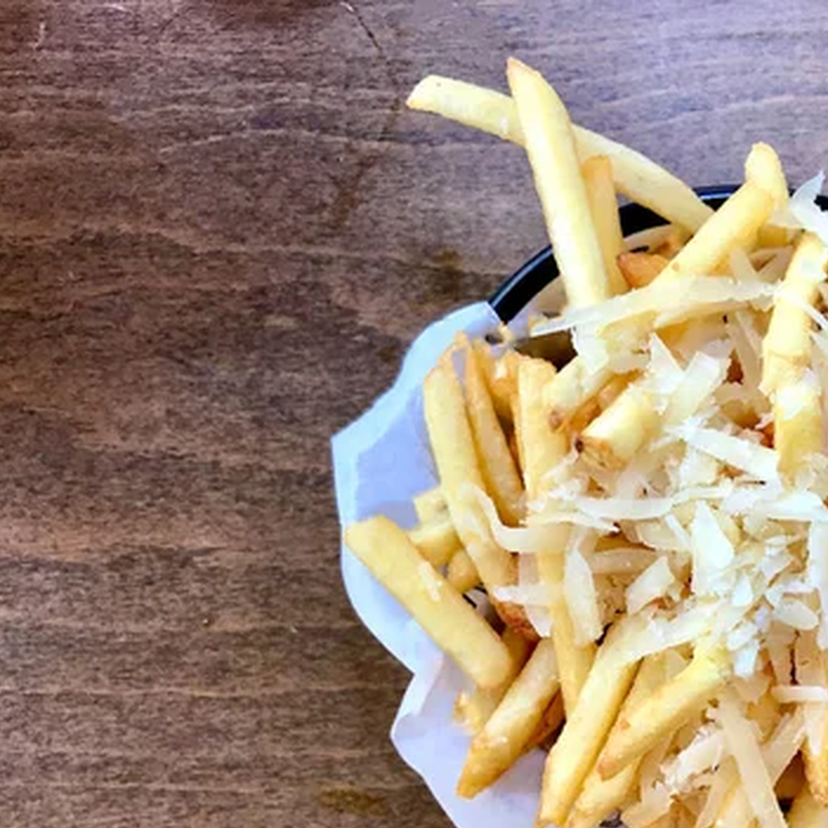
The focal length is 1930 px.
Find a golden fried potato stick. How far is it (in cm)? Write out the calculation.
Pixel: (539, 468)
Opposite edges: (529, 359), (572, 708)
Apparent size = √((572 − 529)² + (708 − 359)²) = 352 px
Actual size ≈ 7.0 cm
Distance from the camera = focal length × actual size ÷ apparent size = 1930 × 7.0 ÷ 352 = 38.4 cm
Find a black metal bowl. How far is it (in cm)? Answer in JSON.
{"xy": [718, 194], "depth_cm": 43.2}
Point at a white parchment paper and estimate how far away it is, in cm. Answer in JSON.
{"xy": [510, 805], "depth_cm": 43.2}
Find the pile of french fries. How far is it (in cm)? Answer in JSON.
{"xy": [741, 522], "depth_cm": 37.5}
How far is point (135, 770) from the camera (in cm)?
48.4
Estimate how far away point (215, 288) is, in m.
0.490
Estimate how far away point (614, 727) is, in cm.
38.0
